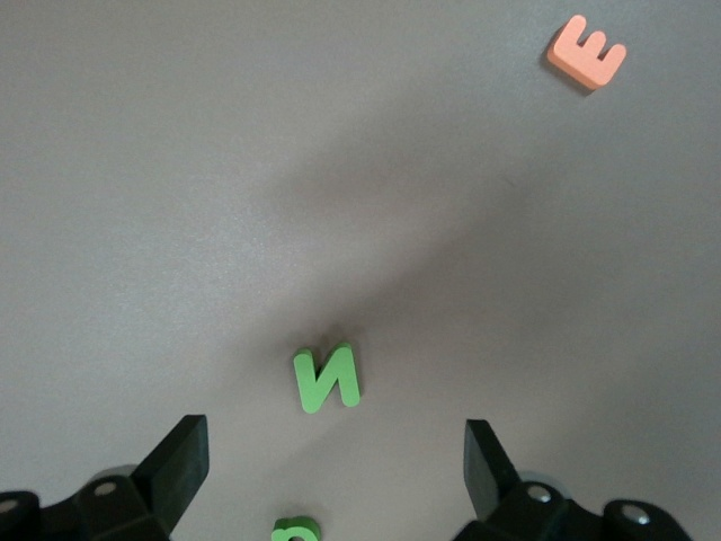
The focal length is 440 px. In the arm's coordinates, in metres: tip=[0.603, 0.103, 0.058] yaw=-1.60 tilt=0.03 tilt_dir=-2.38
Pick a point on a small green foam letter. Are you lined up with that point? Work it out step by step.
Small green foam letter: at (339, 369)
Going straight down, the gripper lands at: (341, 386)
Offset right in the image ≈ 0.000 m
Offset up in the image ≈ 0.009 m
Image right, in the arm's axes = (cos(yaw), sin(yaw)) = (cos(-1.60), sin(-1.60)) = (-0.029, -1.000)
Image up, in the arm's axes = (-sin(yaw), cos(yaw)) = (1.000, -0.029)
Move = offset right * image right + offset up * image up = 0.000 * (-0.029, -1.000) + 0.009 * (1.000, -0.029) = (0.009, 0.000) m
Goal = tip + move = (0.603, 0.103) + (0.009, 0.000) = (0.612, 0.103) m
Length of the move = sqrt(0.009^2 + 0.000^2) = 0.009 m
Lined up (within 0.02 m)? 0.009 < 0.02, so yes
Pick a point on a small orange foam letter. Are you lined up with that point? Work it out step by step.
Small orange foam letter: at (579, 61)
Going straight down, the gripper lands at: (341, 386)
Offset right in the image ≈ 0.116 m
Offset up in the image ≈ 0.154 m
Image right, in the arm's axes = (cos(yaw), sin(yaw)) = (cos(-1.60), sin(-1.60)) = (-0.029, -1.000)
Image up, in the arm's axes = (-sin(yaw), cos(yaw)) = (1.000, -0.029)
Move = offset right * image right + offset up * image up = 0.116 * (-0.029, -1.000) + 0.154 * (1.000, -0.029) = (0.151, -0.120) m
Goal = tip + move = (0.603, 0.103) + (0.151, -0.120) = (0.754, -0.017) m
Length of the move = sqrt(0.151^2 + (-0.120)^2) = 0.193 m
Lined up (within 0.02 m)? 0.193 >= 0.02, so no
